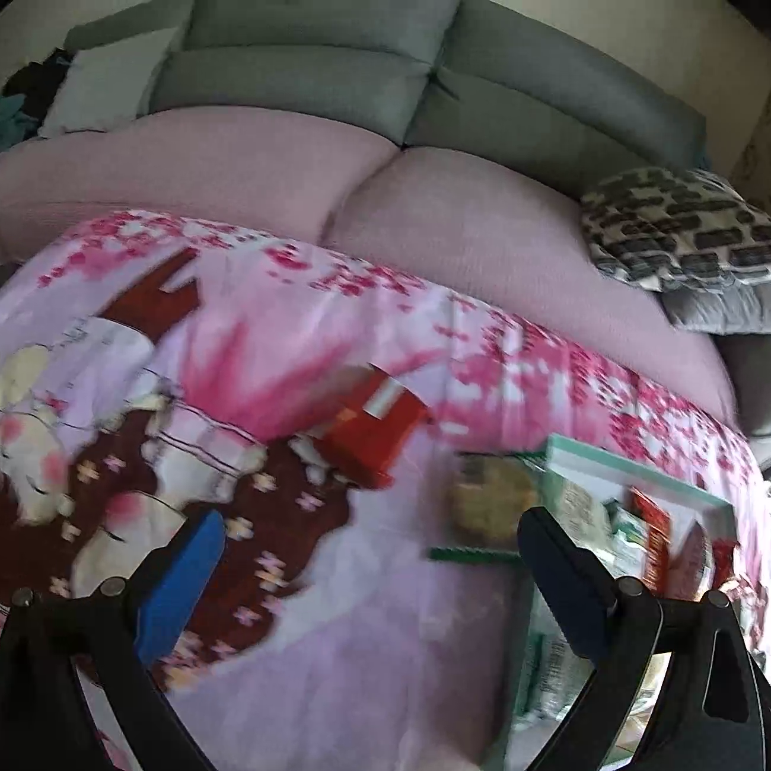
Query: To tow the red packet at pixel (370, 430) farther from the round biscuit pack at pixel (491, 496), which way should the robot drag it, right or left? Format: JSON
Result: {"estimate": "left"}
Query: If you removed whichever of the round biscuit pack at pixel (491, 496) or the red packet at pixel (370, 430) is further right in the image, which would remain? Format: JSON
Result: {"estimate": "the red packet"}
Query: In a y-up frame laid over the photo, is the y component of the offset vector from the thin green strip at pixel (474, 555) toward the red packet at pixel (370, 430) positive or negative? Format: JSON
Result: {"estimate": "positive"}
